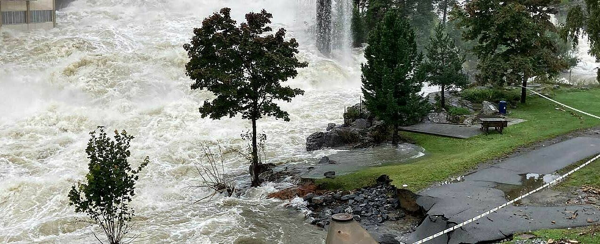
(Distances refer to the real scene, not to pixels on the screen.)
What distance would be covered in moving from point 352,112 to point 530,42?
8405 mm

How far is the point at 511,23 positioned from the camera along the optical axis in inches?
958

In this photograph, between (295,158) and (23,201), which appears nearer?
(23,201)

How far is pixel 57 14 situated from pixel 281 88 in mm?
34054

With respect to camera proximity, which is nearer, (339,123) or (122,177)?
(122,177)

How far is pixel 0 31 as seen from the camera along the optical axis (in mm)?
35500

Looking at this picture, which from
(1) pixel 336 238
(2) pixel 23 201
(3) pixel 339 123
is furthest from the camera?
(3) pixel 339 123

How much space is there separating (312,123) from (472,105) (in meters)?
7.76

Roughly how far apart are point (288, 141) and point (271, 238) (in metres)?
10.6

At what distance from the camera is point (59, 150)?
2222 cm

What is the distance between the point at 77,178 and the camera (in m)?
18.6

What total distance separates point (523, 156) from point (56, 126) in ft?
64.4

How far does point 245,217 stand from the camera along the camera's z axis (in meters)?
15.1

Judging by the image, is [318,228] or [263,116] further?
[263,116]

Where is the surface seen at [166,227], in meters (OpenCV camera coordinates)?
(-3.51, 2.78, 14.61)

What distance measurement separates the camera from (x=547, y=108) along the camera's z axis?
987 inches

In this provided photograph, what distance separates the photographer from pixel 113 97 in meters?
29.8

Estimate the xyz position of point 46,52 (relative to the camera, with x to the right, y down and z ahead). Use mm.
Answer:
(-15566, -4301, 34125)

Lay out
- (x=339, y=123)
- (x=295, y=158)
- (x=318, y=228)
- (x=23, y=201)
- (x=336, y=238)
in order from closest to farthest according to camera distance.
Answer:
(x=336, y=238), (x=318, y=228), (x=23, y=201), (x=295, y=158), (x=339, y=123)

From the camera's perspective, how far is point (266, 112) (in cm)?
1836

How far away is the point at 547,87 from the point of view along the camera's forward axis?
3020cm

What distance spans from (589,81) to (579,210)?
3133cm

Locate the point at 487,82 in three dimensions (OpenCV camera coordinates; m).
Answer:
(8.78, -1.86, 25.95)
